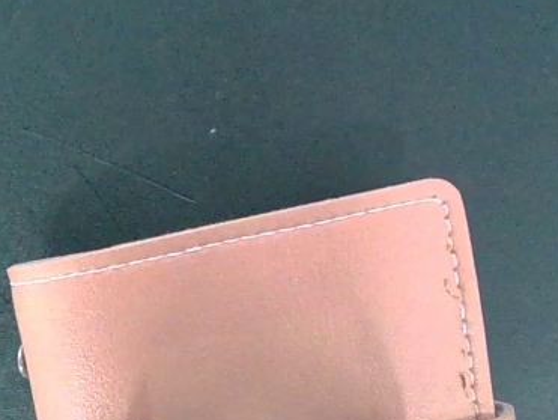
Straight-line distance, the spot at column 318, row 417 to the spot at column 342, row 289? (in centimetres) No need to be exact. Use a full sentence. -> Taking depth into account, the spot at column 318, row 417 and the spot at column 342, row 289 are 2 cm apart.
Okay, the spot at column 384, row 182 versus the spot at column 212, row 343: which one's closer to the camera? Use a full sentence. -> In this photo, of the spot at column 384, row 182 and the spot at column 212, row 343, the one closer to the camera is the spot at column 212, row 343.
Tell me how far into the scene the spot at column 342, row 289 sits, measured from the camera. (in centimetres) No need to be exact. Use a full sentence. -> From the look of it, the spot at column 342, row 289 is 10 cm from the camera.
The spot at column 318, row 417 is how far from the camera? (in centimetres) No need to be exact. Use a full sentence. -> Relative to the camera, the spot at column 318, row 417 sits at a depth of 9 cm.
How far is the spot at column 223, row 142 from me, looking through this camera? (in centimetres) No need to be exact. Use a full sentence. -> From where the picture was taken, the spot at column 223, row 142 is about 11 cm away.
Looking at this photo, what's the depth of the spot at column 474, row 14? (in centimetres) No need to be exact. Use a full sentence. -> From the lens, the spot at column 474, row 14 is about 12 cm away.
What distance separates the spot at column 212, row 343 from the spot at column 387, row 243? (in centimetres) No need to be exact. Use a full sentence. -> A string stretched from the spot at column 212, row 343 to the spot at column 387, row 243 would measure 3 cm.
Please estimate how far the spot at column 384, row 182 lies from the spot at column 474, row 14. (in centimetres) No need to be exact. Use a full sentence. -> Going straight from the spot at column 384, row 182 to the spot at column 474, row 14 covers 4 cm.
